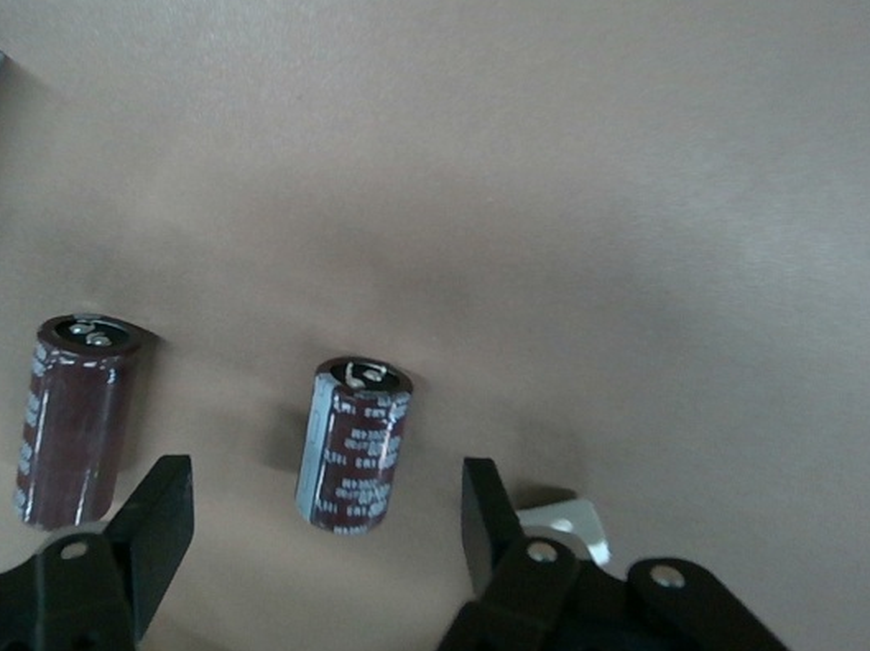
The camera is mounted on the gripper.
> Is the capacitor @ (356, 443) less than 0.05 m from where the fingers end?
Yes
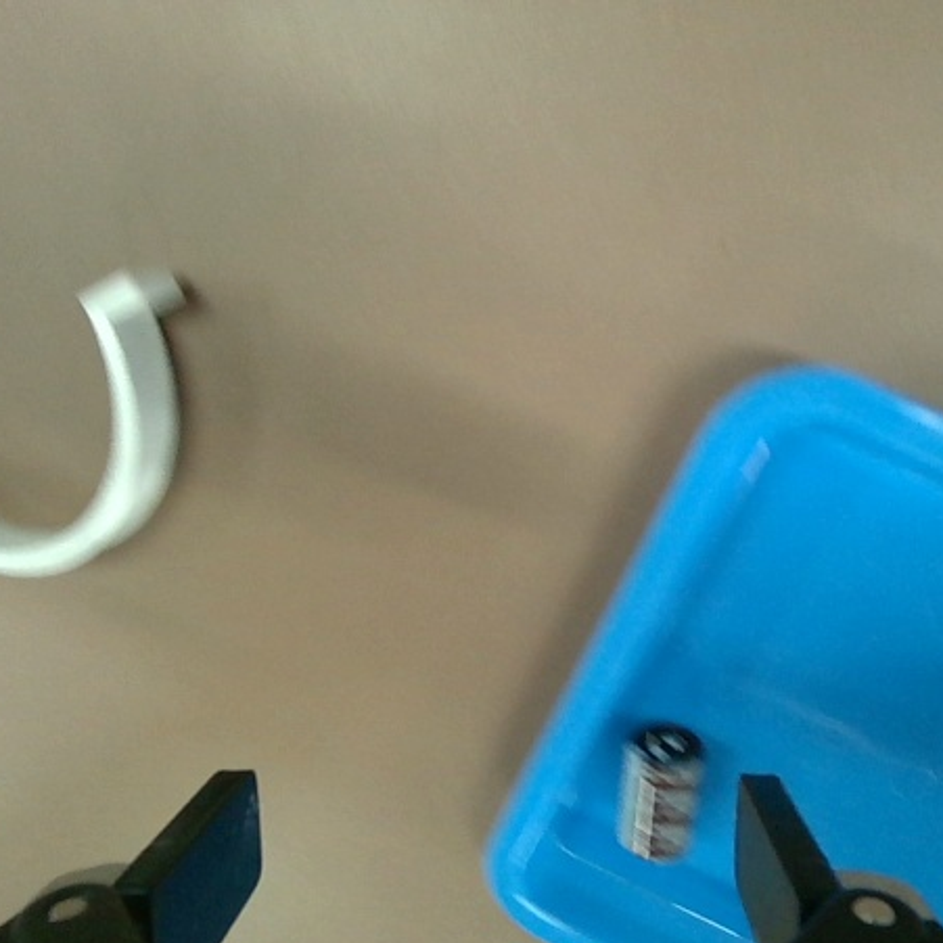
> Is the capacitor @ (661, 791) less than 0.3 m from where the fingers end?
Yes
